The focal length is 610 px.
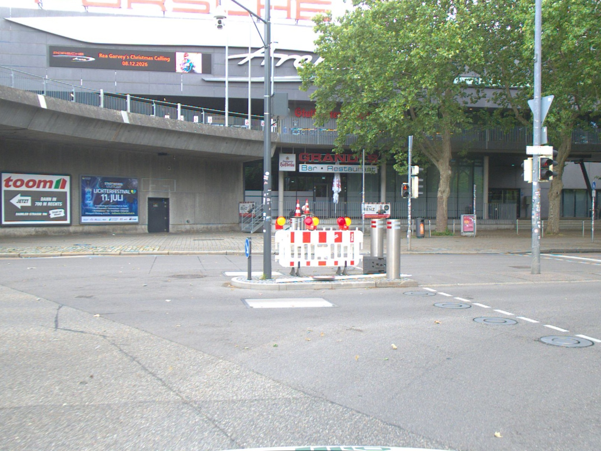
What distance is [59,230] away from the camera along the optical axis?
112 feet

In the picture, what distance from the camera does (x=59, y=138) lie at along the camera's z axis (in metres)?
30.8

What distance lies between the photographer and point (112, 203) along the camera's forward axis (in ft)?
119

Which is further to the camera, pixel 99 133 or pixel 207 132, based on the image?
pixel 207 132

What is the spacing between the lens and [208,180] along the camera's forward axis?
135 ft

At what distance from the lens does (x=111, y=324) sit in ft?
28.5

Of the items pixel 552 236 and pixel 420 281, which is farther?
pixel 552 236

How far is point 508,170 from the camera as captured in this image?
5530cm

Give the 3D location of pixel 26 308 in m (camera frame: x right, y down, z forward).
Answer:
(-4.55, 1.31, 10.18)

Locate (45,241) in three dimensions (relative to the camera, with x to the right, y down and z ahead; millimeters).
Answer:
(-12357, 743, 29653)

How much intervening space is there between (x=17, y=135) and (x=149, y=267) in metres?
16.3

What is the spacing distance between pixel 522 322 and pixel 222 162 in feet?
113

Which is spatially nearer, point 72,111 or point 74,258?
point 74,258

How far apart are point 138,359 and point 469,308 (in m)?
6.09

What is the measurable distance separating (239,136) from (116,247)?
12.7 m

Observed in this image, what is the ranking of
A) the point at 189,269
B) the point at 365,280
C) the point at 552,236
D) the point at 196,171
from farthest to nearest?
the point at 196,171, the point at 552,236, the point at 189,269, the point at 365,280

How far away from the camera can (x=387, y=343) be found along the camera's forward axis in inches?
301

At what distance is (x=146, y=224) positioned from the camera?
37890mm

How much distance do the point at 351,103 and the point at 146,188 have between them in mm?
13636

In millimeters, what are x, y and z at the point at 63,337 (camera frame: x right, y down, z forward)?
(-2982, 1344, 7690)

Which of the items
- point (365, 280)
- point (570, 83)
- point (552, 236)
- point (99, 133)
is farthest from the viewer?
point (552, 236)

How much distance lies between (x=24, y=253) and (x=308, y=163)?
2427cm

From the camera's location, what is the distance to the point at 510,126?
4210 centimetres
